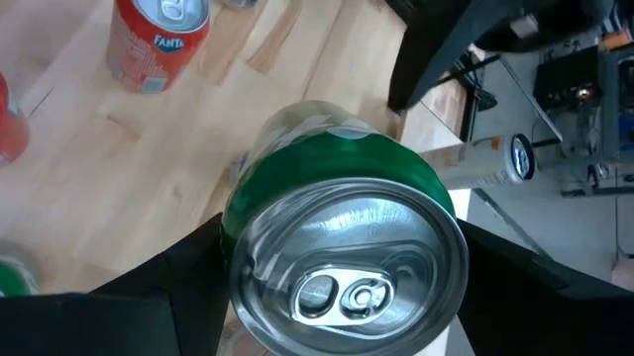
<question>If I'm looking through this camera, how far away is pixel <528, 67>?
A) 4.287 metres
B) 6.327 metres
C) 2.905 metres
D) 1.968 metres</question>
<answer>C)</answer>
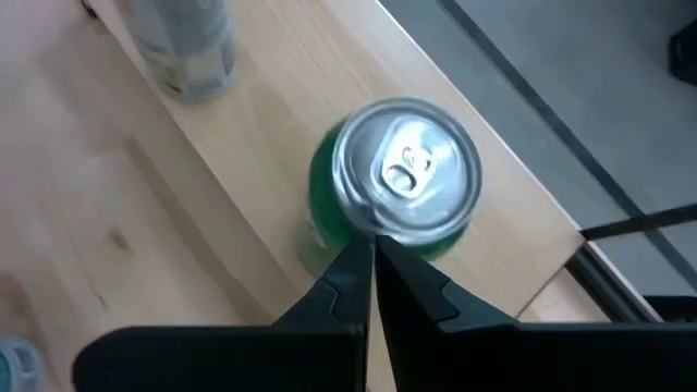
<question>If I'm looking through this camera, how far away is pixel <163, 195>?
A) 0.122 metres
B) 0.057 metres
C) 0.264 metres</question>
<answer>C)</answer>
